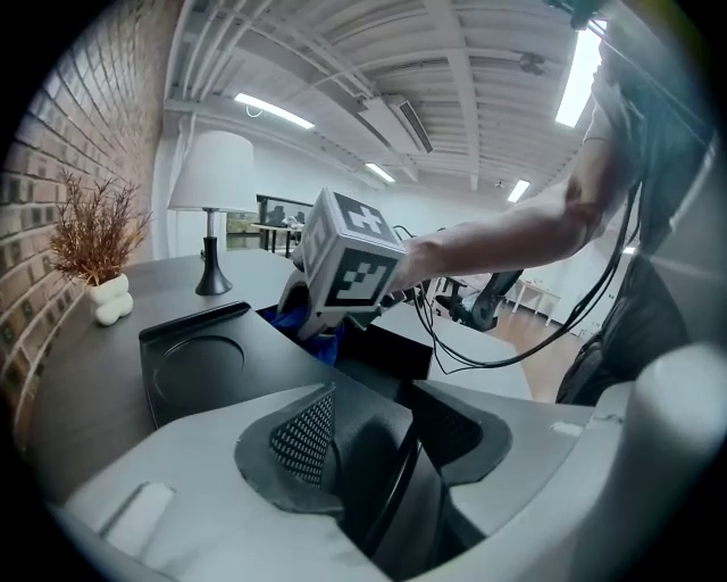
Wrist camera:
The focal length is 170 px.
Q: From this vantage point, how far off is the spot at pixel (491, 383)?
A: about 10.0in
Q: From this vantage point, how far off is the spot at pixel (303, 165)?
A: about 124.9in
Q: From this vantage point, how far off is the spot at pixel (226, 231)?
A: about 105.5in
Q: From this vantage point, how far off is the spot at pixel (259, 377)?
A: about 4.8in
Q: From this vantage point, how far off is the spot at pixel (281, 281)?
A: about 20.0in
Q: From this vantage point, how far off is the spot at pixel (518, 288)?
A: about 132.8in
